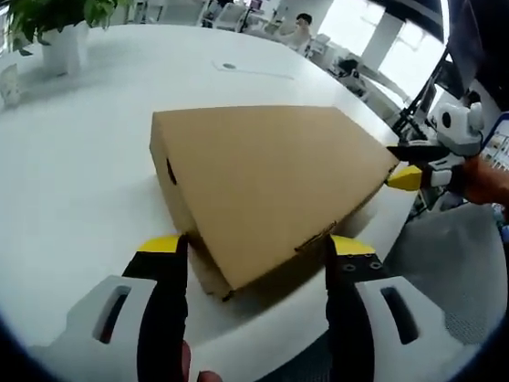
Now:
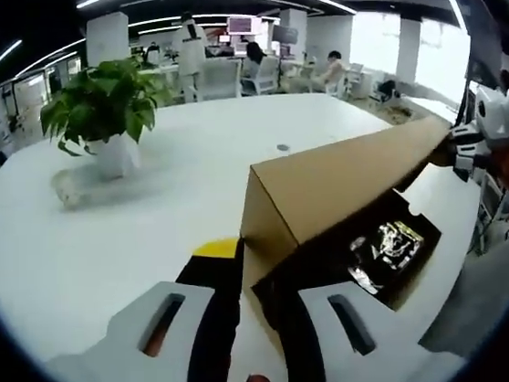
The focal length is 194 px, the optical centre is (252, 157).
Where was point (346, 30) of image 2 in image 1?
[324, 4]
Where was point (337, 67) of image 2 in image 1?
[303, 31]
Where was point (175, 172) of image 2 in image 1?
[117, 70]
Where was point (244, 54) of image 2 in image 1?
out of view
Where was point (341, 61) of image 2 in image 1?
[309, 28]
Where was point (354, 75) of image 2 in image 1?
[318, 45]
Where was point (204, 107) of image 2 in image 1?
[163, 28]
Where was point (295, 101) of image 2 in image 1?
[251, 41]
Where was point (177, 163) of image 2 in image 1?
[121, 63]
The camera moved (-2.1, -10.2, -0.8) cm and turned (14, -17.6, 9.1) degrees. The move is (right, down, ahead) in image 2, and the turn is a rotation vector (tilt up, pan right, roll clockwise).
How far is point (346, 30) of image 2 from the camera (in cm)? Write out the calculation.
Same point in image 1: (324, 4)
Lens distortion: too large to triangulate
Estimated depth ≈ 466.0 cm
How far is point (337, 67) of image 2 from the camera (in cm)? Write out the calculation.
Same point in image 1: (303, 31)
Lens distortion: too large to triangulate
Estimated depth ≈ 271.2 cm
